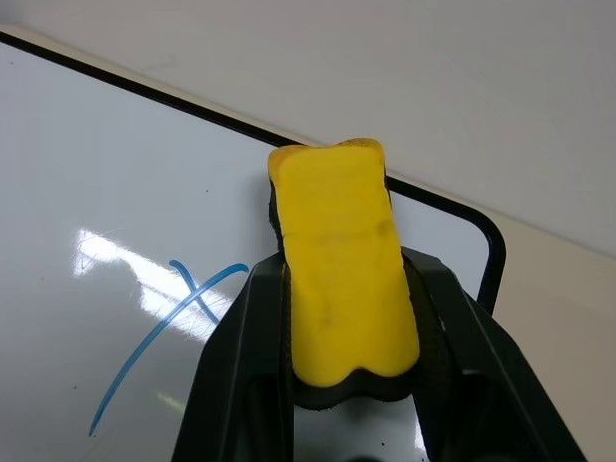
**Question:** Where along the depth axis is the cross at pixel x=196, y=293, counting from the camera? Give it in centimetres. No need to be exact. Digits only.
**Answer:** 12

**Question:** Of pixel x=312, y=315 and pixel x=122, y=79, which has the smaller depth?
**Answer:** pixel x=312, y=315

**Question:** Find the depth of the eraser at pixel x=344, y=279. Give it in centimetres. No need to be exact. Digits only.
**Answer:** 9

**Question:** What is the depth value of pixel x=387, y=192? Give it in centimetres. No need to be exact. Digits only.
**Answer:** 10

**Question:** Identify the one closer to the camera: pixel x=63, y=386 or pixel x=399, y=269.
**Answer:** pixel x=399, y=269

